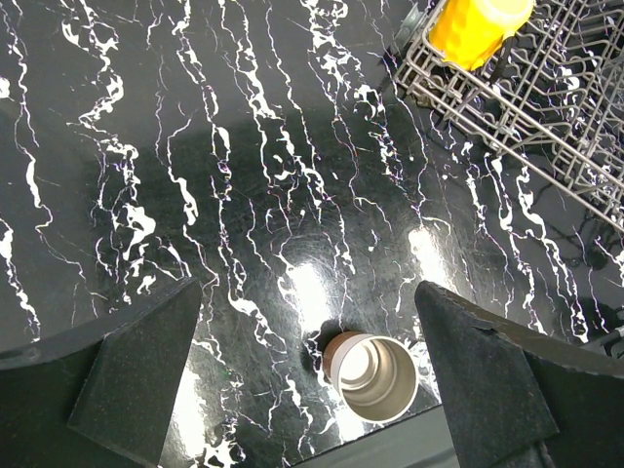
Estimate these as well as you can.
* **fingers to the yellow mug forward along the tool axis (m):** 0.376
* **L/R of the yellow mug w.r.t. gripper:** right
